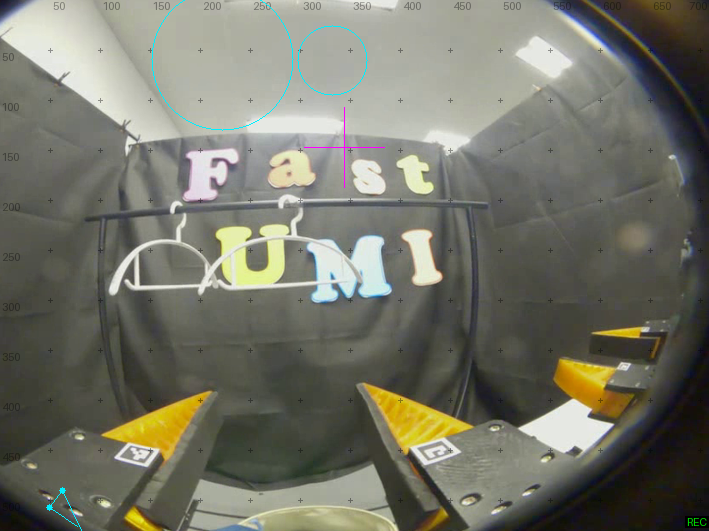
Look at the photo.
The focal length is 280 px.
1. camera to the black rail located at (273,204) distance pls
0.532 metres
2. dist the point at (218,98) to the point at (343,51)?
1.366 metres
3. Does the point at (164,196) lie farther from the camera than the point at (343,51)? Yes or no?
No
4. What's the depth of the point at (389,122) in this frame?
2.725 metres
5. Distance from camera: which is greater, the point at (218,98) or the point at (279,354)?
The point at (218,98)
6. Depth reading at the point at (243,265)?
1.112 metres
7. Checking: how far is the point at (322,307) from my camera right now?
1.092 metres
